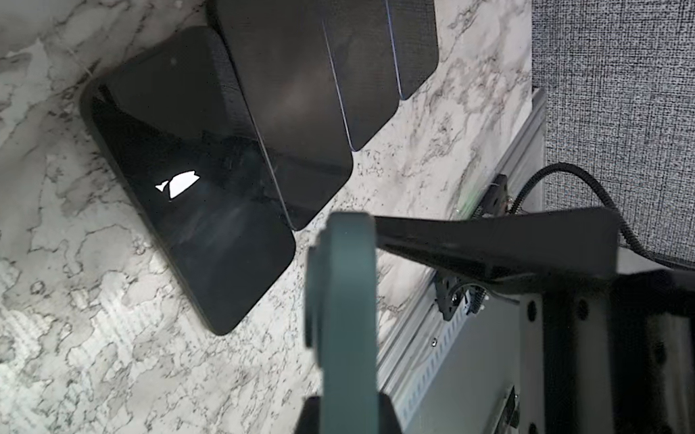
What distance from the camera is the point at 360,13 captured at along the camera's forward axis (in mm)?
292

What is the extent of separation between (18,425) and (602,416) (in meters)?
0.21

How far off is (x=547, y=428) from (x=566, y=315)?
3.6 cm

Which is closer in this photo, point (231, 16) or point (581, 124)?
point (231, 16)

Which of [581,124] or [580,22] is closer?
[580,22]

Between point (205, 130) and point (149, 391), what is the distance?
12.6 centimetres

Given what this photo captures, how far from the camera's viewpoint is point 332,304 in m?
0.07

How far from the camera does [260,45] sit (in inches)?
9.10

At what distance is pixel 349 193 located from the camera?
0.34 m

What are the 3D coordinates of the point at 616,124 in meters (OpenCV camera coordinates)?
(0.416, -0.137, 0.702)

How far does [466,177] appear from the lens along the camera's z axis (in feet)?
1.73

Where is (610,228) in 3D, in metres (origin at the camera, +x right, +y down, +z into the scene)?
(0.076, 0.003, 0.135)

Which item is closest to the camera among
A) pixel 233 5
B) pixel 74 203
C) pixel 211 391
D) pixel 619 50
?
pixel 74 203

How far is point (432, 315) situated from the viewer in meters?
0.51

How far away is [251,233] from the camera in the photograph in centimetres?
25.8

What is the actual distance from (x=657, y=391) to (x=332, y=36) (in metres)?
0.23

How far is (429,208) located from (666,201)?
49.8cm

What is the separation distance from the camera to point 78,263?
0.19m

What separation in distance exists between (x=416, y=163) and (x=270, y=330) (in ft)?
0.65

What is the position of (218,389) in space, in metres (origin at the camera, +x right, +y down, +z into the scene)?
(-0.076, 0.092, 0.274)

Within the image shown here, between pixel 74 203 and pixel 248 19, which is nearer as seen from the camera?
pixel 74 203

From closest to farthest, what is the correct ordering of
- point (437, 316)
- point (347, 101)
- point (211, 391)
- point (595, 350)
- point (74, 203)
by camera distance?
1. point (595, 350)
2. point (74, 203)
3. point (211, 391)
4. point (347, 101)
5. point (437, 316)

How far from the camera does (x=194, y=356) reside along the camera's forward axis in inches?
10.01
